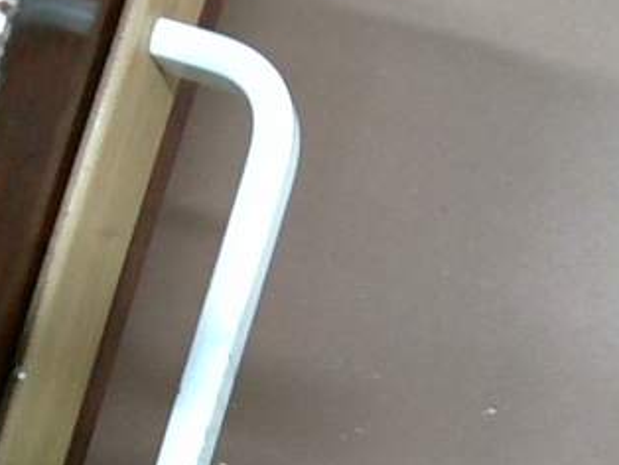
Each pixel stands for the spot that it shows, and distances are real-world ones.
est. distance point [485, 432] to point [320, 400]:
6.2cm
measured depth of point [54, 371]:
14.1cm
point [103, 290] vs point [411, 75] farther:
point [411, 75]
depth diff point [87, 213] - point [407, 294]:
-14.2cm
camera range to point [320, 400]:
28.1cm
